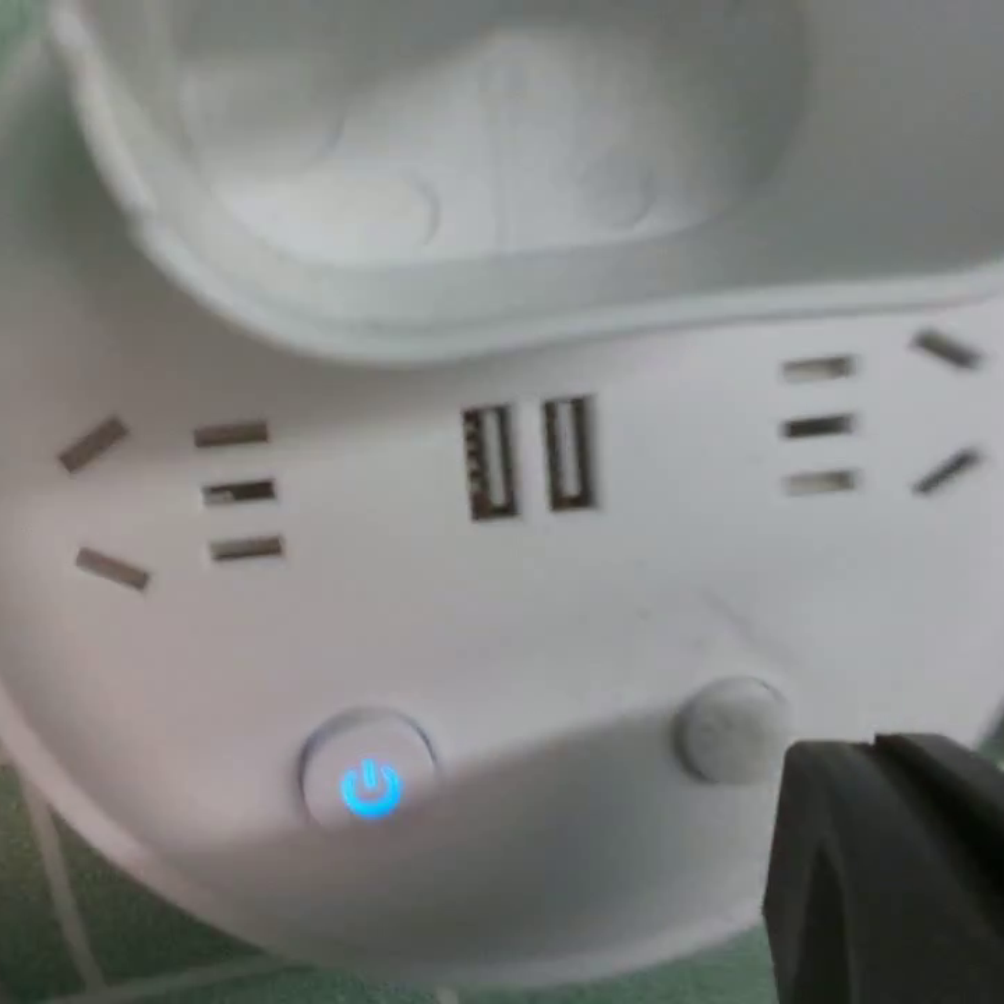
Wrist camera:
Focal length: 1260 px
Q1. the power button @ (367, 762) how wide
Use inches.
A1. 0.6 inches

Q2. Edge to edge, how wide is the plain grey button @ (732, 734)? Use inches.
A2. 0.5 inches

Q3. In three-dimensional space, how far apart are the power button @ (367, 762) and the plain grey button @ (732, 734)?
[A] 0.7 inches
[B] 1.6 inches
[C] 0.3 inches
[D] 0.2 inches
A3. B

